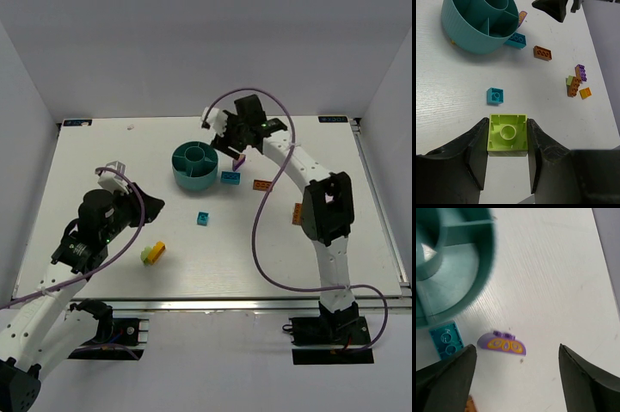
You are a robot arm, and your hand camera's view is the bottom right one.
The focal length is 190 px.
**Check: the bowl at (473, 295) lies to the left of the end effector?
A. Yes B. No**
A

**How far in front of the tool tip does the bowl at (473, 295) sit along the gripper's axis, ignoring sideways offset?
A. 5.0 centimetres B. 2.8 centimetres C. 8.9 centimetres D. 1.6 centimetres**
A

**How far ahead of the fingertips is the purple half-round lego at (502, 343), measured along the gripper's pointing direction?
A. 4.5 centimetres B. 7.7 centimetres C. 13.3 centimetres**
B

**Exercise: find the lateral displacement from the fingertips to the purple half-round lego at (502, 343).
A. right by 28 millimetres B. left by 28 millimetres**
B

